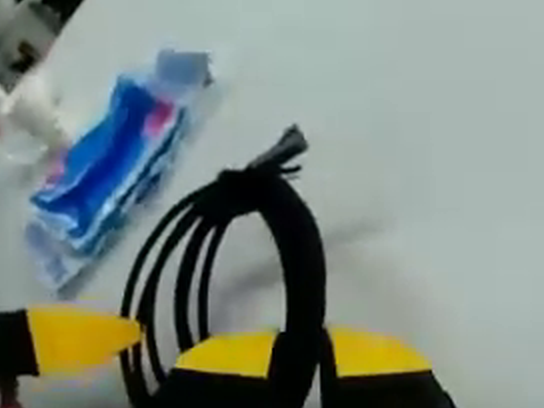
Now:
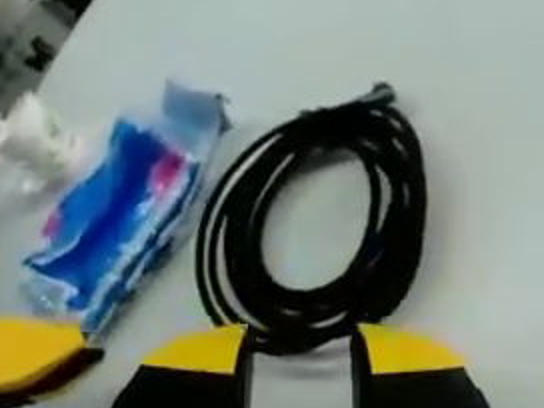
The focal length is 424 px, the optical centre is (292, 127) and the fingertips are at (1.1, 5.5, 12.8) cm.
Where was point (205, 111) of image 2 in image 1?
[193, 69]
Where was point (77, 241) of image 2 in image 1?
[79, 180]
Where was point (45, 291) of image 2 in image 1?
[48, 224]
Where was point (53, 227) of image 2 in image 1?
[56, 176]
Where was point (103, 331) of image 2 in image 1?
[97, 254]
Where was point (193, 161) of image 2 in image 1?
[181, 105]
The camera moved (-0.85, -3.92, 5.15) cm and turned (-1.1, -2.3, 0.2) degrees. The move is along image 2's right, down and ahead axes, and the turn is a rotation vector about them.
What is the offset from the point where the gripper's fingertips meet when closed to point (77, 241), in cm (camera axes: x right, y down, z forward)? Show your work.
Same point in image 1: (79, 180)
Lens distortion: too large to triangulate
Depth by eye ≈ 23.6 cm
Right of the camera ≈ -13.6 cm
Down from the camera ≈ 7.2 cm
From the fingertips = (right, down, depth) - fingertips = (-13.6, 7.2, 23.6) - (1.1, 5.5, 12.8) = (-14.7, 1.7, 10.8) cm
Would closing now pinch that exact spot? no
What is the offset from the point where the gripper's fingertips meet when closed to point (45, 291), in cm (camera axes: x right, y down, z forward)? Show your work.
Same point in image 1: (48, 224)
Lens distortion: too large to triangulate
Depth by eye ≈ 22.5 cm
Right of the camera ≈ -16.0 cm
Down from the camera ≈ 10.5 cm
From the fingertips = (right, down, depth) - fingertips = (-16.0, 10.5, 22.5) - (1.1, 5.5, 12.8) = (-17.1, 5.0, 9.7) cm
Would closing now pinch that exact spot? no
